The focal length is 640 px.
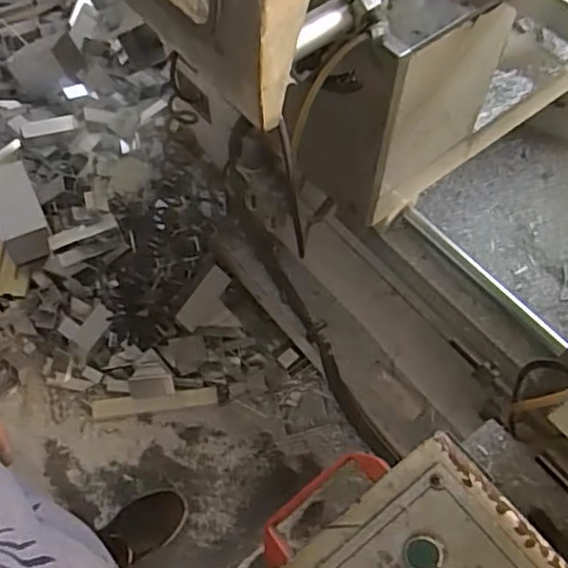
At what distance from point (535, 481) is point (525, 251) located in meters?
0.38

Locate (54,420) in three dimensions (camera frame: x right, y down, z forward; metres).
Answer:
(-0.484, 0.289, 1.320)

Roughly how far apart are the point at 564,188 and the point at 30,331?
109.2 centimetres

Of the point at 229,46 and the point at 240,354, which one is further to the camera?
the point at 240,354

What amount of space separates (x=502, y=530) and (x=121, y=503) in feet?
2.97

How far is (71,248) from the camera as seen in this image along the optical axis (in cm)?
131.8

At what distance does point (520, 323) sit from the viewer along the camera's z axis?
93.2 cm

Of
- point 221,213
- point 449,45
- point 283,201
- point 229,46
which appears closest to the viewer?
point 229,46

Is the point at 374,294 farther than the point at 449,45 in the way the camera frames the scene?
Yes

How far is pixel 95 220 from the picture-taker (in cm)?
131.7

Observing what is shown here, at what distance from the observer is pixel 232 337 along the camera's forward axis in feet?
4.45

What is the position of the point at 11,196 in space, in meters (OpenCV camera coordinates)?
(-0.569, -0.183, 1.311)

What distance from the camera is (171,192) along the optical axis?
4.474ft

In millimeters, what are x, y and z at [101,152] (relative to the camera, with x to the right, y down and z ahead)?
(-404, -290, 1404)

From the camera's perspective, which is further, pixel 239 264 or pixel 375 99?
pixel 239 264

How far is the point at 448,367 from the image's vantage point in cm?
109.1

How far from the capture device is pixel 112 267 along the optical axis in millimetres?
1312

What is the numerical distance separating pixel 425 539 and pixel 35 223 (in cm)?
103.7

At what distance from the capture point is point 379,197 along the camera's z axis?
930mm

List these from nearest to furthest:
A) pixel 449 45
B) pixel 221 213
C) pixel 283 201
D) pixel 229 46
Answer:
pixel 229 46
pixel 449 45
pixel 283 201
pixel 221 213

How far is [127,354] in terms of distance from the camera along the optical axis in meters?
1.34

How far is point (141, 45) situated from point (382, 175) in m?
0.92

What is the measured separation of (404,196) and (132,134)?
70.8 cm
